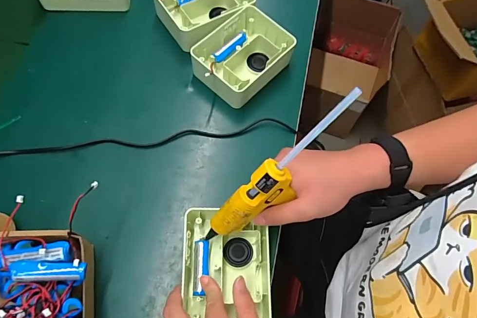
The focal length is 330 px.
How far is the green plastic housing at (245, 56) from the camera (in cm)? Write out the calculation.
Edges: (207, 87), (277, 23)
True size ≈ 14.9 cm
Size in pixels = sqrt((277 - 207)^2 + (87 - 23)^2) = 95 px
Distance = focal length * true size / size in pixels = 330 * 14.9 / 95 = 51.8 cm
